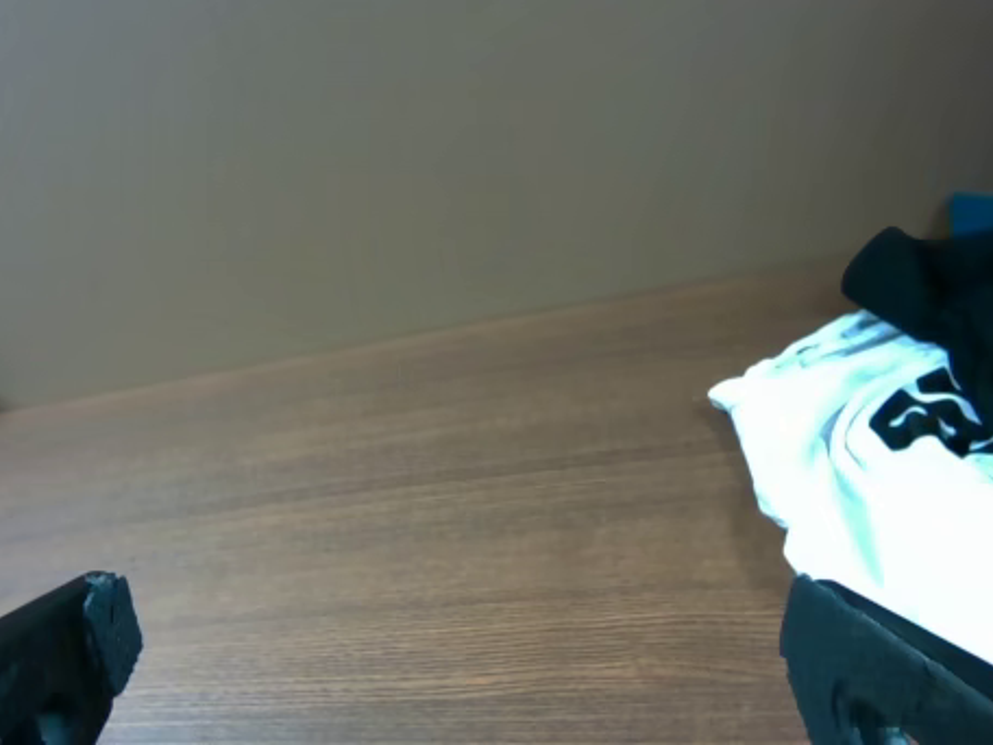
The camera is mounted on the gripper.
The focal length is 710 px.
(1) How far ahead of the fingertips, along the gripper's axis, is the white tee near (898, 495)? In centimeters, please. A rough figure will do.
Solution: 19 centimeters
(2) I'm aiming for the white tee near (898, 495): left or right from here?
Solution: right
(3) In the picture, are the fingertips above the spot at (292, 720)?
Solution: yes
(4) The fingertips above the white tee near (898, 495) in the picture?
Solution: no
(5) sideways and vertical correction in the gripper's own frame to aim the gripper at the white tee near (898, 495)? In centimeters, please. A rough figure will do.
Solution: right 20 centimeters, down 12 centimeters
